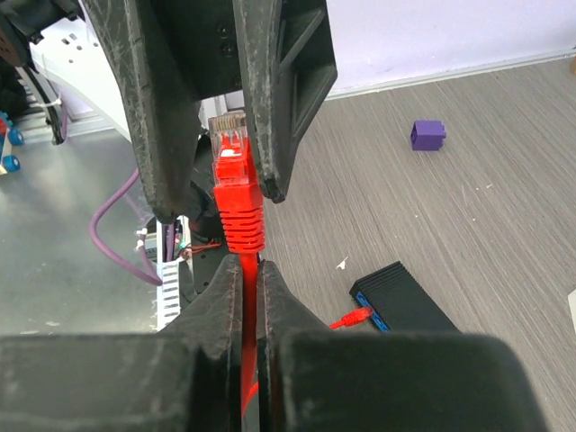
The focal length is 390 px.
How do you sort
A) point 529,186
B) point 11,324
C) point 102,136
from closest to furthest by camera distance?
point 11,324
point 529,186
point 102,136

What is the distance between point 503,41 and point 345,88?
331 mm

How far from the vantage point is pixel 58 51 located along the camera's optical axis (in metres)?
0.384

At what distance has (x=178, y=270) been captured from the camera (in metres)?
0.490

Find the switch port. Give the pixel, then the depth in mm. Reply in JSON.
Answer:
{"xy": [362, 297], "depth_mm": 446}

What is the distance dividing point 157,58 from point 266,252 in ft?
1.313

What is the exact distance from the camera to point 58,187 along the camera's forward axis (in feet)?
1.924

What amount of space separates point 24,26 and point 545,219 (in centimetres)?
64.7

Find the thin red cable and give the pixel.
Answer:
(248, 288)

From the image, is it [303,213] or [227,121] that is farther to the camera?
[303,213]

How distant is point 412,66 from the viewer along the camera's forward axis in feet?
2.526

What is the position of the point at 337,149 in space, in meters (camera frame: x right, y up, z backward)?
(0.077, 0.103, -0.615)

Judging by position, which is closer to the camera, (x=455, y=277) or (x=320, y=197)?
(x=455, y=277)

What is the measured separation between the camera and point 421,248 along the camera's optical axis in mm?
503

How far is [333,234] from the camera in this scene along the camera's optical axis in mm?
521

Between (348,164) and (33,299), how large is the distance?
47.1 cm

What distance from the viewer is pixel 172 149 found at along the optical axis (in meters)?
0.120

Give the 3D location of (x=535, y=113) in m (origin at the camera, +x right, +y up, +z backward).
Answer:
(0.391, 0.162, -0.645)

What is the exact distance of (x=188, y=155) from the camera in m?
0.133
